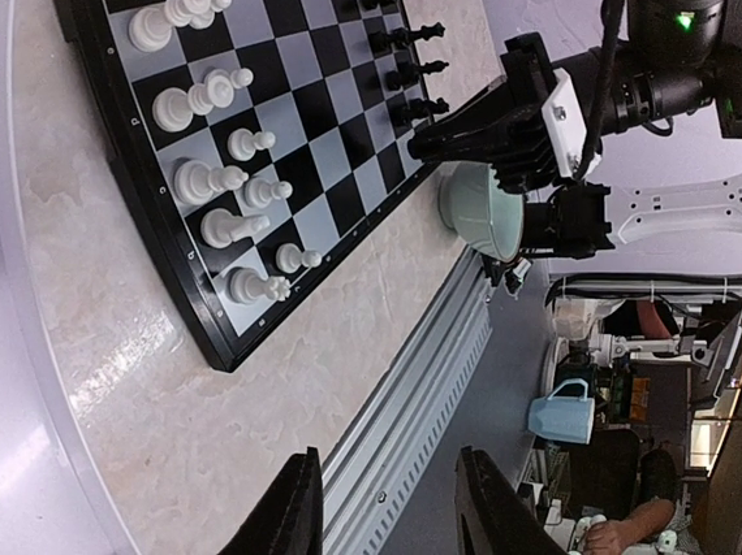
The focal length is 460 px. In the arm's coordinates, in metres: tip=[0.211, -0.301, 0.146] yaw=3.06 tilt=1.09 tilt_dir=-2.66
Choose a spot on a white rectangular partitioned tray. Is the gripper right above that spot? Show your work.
White rectangular partitioned tray: pixel (35, 493)
Going straight down, the gripper lands at: (110, 374)
Offset right in the picture ≈ -0.044 m
Offset up in the picture ≈ -0.046 m
Picture right, in the arm's axes = (cos(yaw), sin(yaw)) = (cos(3.06), sin(3.06)) = (-0.997, 0.082)
Picture up, in the arm's axes = (-sin(yaw), cos(yaw)) = (-0.082, -0.997)
Move = offset right × picture right + offset up × picture up = -0.044 × (-0.997, 0.082) + (-0.046) × (-0.082, -0.997) = (0.048, 0.042) m
Target = tip + move = (0.211, -0.301) + (0.048, 0.042) = (0.259, -0.259) m
Length of the move = √(0.048² + 0.042²) = 0.064 m
Lined up (within 0.02 m)? 0.064 ≥ 0.02, so no
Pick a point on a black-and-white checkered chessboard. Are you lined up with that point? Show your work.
Black-and-white checkered chessboard: pixel (296, 25)
Going straight down, the gripper lands at: (110, 374)
Offset right in the picture ≈ 0.097 m
Offset up in the picture ≈ 0.186 m
Picture right, in the arm's axes = (cos(yaw), sin(yaw)) = (cos(3.06), sin(3.06)) = (-0.997, 0.082)
Picture up, in the arm's axes = (-sin(yaw), cos(yaw)) = (-0.082, -0.997)
Move = offset right × picture right + offset up × picture up = 0.097 × (-0.997, 0.082) + 0.186 × (-0.082, -0.997) = (-0.112, -0.177) m
Target = tip + move = (0.211, -0.301) + (-0.112, -0.177) = (0.099, -0.478) m
Length of the move = √((-0.112)² + (-0.177)²) = 0.209 m
Lined up (within 0.02 m)? 0.209 ≥ 0.02, so no
